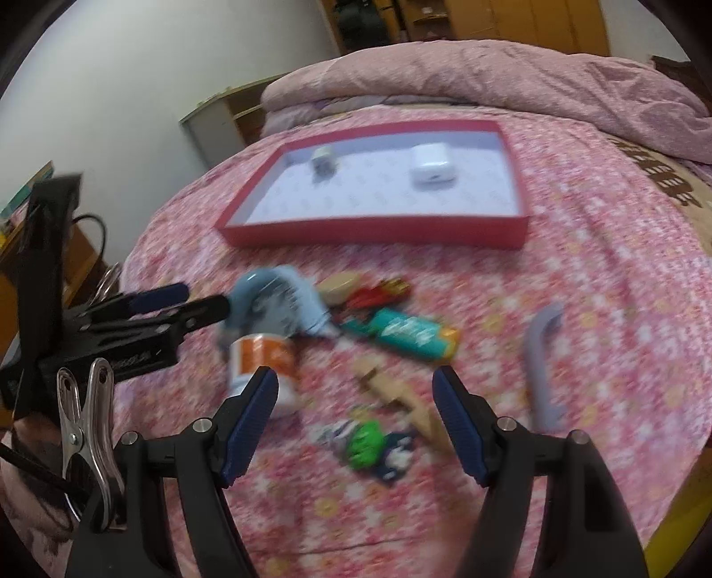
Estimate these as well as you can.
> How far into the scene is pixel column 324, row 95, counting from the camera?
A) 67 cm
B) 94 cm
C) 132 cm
A)
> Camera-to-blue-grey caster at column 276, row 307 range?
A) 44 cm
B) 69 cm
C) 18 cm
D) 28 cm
C)
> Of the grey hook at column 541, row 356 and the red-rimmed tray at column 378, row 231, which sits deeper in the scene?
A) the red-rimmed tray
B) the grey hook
A)
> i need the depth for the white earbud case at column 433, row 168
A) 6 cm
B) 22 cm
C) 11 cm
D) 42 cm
B)
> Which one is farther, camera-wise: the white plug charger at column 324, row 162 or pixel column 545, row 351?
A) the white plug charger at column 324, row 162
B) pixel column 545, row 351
A)
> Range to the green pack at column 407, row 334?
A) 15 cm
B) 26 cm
A)
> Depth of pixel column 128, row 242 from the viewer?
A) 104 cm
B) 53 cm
A)
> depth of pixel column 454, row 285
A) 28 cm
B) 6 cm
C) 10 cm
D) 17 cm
D)
